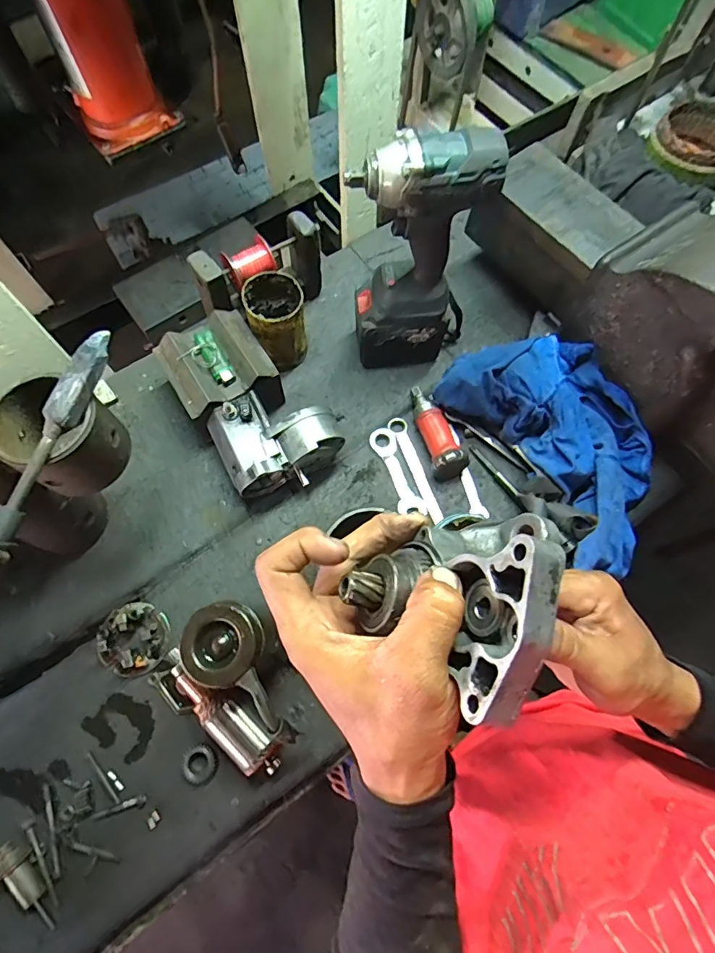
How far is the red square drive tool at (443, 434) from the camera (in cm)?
63.2
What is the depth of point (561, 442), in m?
0.539
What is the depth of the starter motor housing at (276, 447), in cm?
59.3
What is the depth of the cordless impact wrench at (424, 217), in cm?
56.5
